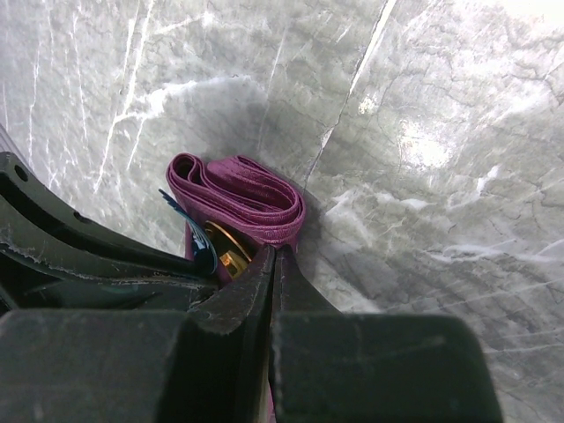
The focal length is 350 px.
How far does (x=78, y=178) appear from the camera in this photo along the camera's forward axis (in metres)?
0.35

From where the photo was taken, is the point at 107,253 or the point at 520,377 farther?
the point at 107,253

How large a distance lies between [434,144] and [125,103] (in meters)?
0.21

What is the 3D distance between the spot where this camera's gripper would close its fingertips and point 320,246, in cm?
2.0

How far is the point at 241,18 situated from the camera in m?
0.14

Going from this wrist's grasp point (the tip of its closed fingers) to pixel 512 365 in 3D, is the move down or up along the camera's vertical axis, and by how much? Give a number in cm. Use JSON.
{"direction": "down", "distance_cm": 3.3}

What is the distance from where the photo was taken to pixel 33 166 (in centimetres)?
45.3

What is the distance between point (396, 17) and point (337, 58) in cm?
2.3

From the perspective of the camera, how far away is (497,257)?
10.6 centimetres

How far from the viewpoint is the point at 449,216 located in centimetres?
11.2

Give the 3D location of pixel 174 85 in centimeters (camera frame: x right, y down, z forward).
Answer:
(-6.3, -6.9, 19.0)

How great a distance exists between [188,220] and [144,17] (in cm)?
11.6

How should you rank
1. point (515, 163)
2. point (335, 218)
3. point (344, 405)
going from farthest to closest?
point (335, 218), point (515, 163), point (344, 405)

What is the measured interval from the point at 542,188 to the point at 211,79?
142 mm

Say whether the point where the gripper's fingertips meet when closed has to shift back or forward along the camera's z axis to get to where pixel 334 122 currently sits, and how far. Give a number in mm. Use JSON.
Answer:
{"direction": "back", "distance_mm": 19}

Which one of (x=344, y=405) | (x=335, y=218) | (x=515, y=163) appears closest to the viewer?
(x=344, y=405)

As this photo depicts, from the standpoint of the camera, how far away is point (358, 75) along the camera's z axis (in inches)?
4.66

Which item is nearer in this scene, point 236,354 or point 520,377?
point 236,354

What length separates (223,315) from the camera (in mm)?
75

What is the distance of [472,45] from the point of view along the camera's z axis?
0.09 metres

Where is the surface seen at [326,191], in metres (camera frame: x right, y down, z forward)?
(0.016, -0.007, 0.142)

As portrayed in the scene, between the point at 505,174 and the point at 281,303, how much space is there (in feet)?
0.24

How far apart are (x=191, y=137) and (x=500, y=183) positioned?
0.15 metres

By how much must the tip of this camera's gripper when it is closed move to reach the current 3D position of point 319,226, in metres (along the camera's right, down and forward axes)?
(0.019, -0.011, 0.002)

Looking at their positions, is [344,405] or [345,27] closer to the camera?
[344,405]

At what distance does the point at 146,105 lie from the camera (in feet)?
0.71

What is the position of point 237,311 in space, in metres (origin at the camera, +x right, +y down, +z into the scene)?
(-0.012, 0.023, 0.078)
